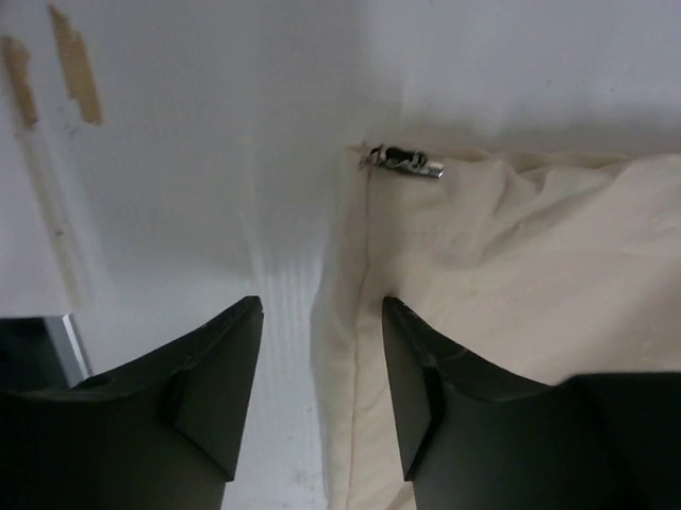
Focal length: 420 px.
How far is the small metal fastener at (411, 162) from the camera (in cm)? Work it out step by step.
Actual size ≈ 2.5 cm
Endpoints: (367, 155), (443, 168)
Size in pixels = √((443 − 367)² + (168 − 155)²) = 77 px
Distance = focal length × actual size ÷ size in pixels = 420 × 2.5 ÷ 77 = 13.6 cm
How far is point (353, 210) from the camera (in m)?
0.14
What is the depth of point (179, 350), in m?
0.09
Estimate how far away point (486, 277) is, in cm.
15.6
